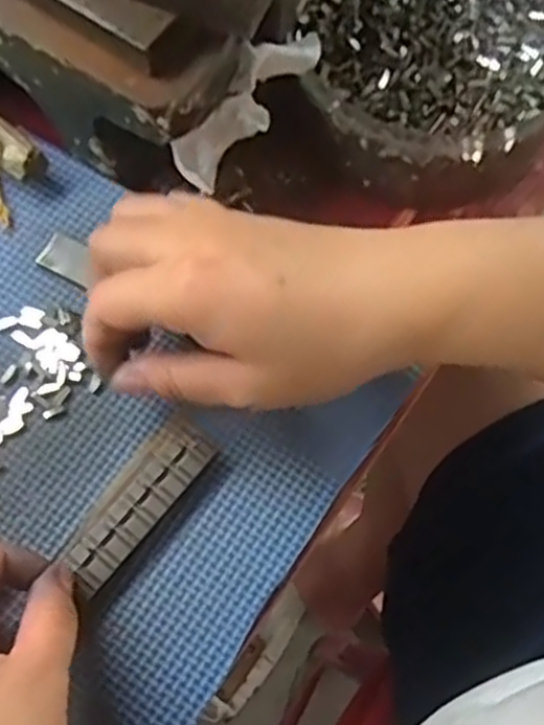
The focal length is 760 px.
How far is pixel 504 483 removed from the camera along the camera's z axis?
512 millimetres

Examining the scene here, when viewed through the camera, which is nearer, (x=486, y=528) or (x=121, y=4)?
(x=121, y=4)

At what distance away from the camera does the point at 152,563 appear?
30.4cm

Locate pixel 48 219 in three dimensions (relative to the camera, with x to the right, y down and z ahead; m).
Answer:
(-0.106, -0.064, 0.377)

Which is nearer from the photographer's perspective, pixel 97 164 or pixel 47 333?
pixel 47 333

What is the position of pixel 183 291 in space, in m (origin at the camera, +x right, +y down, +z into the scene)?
(-0.031, -0.022, 0.273)

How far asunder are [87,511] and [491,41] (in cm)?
27.7

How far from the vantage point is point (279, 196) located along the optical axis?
0.389 meters

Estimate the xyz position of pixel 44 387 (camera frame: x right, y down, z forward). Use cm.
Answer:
(-10.1, 1.3, 33.6)

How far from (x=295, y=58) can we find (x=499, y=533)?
33.2cm

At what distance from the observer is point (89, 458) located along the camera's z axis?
327 mm

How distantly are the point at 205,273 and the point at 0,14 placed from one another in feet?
0.520

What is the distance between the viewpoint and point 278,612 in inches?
39.76

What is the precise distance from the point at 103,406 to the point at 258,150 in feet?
0.467

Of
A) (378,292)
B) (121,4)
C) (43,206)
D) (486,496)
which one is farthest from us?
(486,496)

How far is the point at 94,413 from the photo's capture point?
0.335 meters

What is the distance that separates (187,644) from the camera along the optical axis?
0.290 metres

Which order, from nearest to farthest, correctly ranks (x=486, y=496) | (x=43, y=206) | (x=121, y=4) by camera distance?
(x=121, y=4) < (x=43, y=206) < (x=486, y=496)

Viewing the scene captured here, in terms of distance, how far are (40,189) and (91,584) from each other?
19.7 centimetres

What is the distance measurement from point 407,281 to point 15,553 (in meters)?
0.172

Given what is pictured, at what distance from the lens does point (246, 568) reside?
1.009 feet

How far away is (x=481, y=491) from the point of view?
524 millimetres

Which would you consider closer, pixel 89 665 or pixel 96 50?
pixel 89 665
